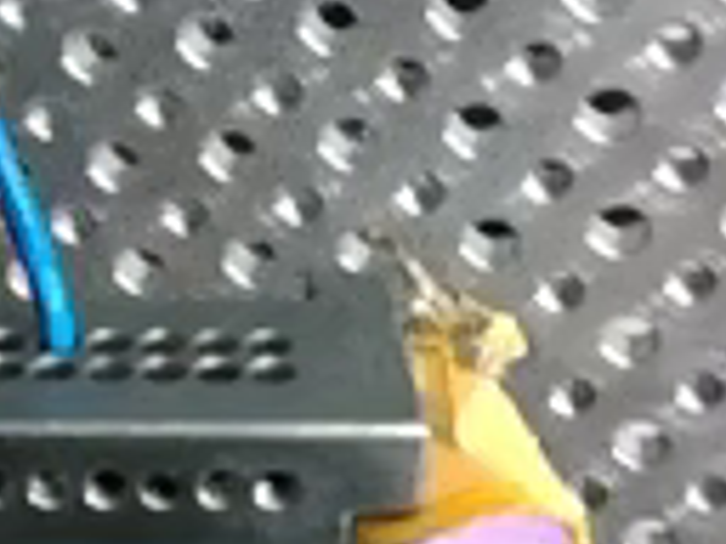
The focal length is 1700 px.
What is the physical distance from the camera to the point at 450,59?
27.1cm

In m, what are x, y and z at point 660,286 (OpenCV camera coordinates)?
(0.047, 0.002, 0.285)

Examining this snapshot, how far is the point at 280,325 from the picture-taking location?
0.121 m

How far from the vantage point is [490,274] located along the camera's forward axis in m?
0.287

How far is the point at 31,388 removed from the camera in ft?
0.369

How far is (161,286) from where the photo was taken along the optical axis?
11.64 inches

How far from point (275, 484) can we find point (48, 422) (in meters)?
0.015

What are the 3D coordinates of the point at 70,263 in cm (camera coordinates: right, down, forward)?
(-5.1, -0.2, 29.7)

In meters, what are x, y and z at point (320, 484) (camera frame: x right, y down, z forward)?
(-0.003, 0.014, 0.111)

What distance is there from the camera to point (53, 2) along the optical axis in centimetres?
27.6

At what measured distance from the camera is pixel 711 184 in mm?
276

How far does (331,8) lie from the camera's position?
0.902ft

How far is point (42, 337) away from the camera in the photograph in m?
0.117
